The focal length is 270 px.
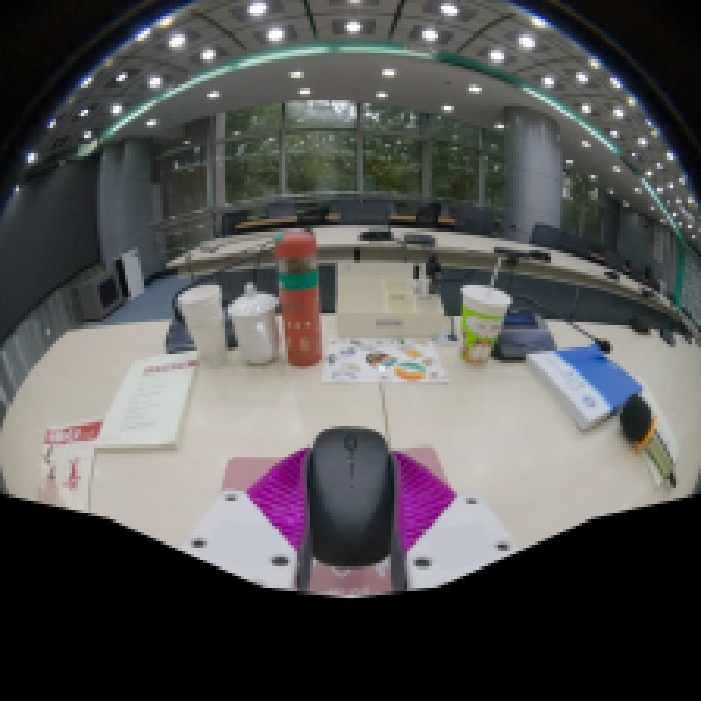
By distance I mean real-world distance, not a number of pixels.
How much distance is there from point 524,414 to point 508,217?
4.217 metres

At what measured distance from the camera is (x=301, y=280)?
1.320 ft

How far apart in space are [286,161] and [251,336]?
4.866 meters

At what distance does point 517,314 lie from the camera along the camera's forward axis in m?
0.538

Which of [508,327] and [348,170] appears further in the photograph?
[348,170]

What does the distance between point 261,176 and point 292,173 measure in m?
0.563

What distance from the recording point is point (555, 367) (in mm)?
421

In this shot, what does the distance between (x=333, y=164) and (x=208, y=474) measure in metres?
5.079

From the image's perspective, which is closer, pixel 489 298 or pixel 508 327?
pixel 489 298

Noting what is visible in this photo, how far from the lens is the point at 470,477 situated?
28.0cm

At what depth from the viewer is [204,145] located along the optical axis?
3243 millimetres

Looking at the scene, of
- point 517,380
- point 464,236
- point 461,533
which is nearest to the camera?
point 461,533

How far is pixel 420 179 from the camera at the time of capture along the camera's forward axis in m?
4.322

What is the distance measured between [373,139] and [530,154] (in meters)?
2.767

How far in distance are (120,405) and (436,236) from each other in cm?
208.6

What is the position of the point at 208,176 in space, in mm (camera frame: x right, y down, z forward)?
(-2529, -3060, 3606)

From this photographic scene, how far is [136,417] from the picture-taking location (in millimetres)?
330

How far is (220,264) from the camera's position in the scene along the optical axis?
60.07 inches

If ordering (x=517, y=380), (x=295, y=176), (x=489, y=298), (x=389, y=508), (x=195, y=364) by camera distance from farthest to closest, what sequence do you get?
(x=295, y=176)
(x=195, y=364)
(x=517, y=380)
(x=489, y=298)
(x=389, y=508)

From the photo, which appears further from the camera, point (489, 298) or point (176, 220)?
point (176, 220)

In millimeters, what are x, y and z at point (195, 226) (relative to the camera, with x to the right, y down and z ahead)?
(-2850, -2252, 4055)

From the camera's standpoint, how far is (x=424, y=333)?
55.4cm

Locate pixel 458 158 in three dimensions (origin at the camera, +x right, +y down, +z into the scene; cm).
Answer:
(209.8, -374.0, 404.1)
